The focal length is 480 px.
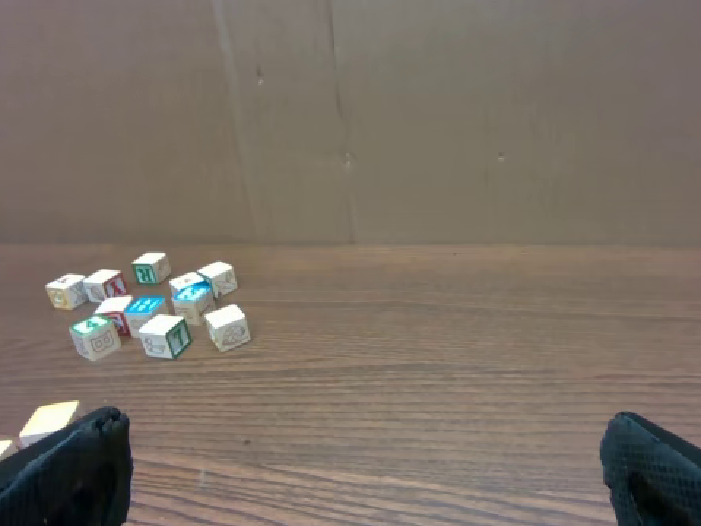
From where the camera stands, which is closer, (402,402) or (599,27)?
(402,402)

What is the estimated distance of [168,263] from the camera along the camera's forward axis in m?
0.62

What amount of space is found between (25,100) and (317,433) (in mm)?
691

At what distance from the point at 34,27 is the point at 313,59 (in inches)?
15.80

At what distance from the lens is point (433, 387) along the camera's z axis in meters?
0.38

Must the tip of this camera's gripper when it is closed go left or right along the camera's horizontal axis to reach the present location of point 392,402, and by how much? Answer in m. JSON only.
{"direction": "right", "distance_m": 0.028}

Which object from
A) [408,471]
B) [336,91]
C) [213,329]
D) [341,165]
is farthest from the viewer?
[341,165]

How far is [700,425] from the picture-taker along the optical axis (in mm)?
307

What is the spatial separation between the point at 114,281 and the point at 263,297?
0.18 meters

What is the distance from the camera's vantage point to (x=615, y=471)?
0.09 meters

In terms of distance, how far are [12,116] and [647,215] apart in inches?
35.59

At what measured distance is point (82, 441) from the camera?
0.258 ft

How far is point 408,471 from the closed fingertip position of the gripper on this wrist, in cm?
23.6

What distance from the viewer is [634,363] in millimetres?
372

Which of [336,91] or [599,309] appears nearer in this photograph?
[599,309]

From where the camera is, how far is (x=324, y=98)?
0.59 metres

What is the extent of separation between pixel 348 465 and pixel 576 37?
1.567 feet

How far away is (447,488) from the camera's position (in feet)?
0.95

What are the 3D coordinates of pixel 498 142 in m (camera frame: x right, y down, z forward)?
(0.177, -0.144, 0.554)

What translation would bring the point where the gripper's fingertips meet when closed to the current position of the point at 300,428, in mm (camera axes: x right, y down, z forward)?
(-42, 88, 257)

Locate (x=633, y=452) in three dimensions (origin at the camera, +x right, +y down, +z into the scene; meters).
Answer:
(0.052, 0.035, 0.084)

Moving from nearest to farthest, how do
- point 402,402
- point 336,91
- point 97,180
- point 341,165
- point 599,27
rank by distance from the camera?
point 402,402 < point 599,27 < point 336,91 < point 341,165 < point 97,180

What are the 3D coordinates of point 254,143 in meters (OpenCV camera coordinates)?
(-0.126, -0.158, 0.638)

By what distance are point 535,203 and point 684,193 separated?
6.53 inches

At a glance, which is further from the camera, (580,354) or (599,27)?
(599,27)

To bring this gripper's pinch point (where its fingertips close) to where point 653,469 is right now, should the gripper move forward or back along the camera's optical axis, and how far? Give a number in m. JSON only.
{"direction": "back", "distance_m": 0.017}

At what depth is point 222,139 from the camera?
2.130 ft
